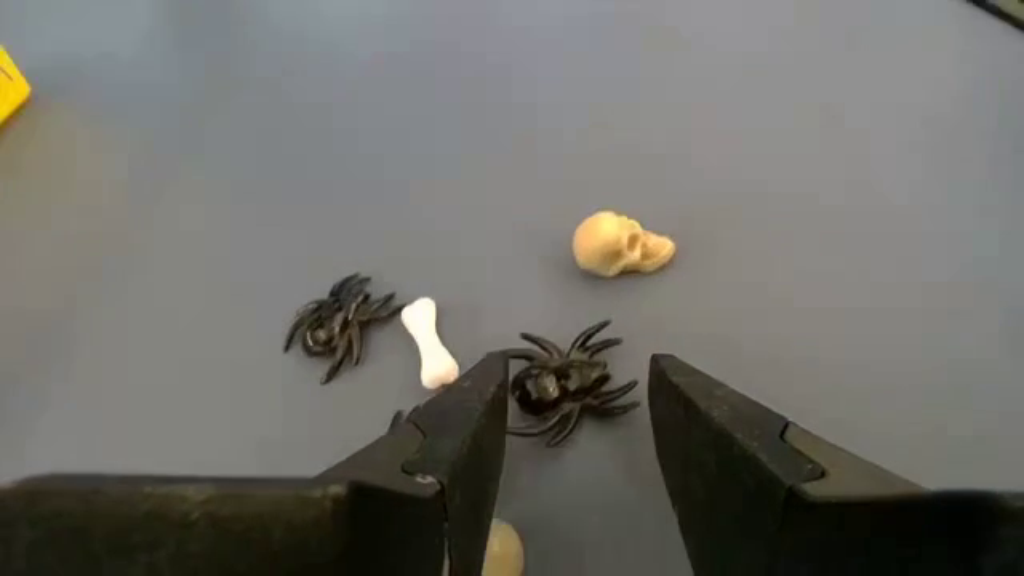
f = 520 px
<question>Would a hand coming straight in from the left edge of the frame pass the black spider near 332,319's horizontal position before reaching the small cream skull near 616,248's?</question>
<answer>Yes.</answer>
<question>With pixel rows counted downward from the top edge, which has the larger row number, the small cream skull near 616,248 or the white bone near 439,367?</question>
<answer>The white bone.</answer>
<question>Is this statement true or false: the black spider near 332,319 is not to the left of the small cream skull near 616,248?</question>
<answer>False.</answer>
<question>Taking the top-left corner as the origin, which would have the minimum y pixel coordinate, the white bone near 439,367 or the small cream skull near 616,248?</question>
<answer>The small cream skull.</answer>
